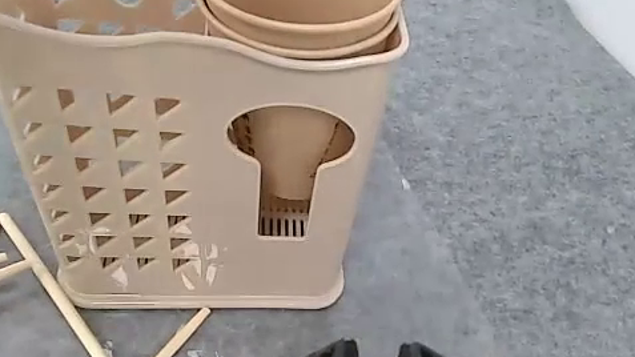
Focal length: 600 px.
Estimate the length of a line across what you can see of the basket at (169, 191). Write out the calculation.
Real span ≈ 13.8 cm
Edges: (3, 115), (382, 115)
Span in the image = 382 − 3 = 379 px
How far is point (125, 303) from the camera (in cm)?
30.3
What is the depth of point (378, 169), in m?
0.41
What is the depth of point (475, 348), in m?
0.34
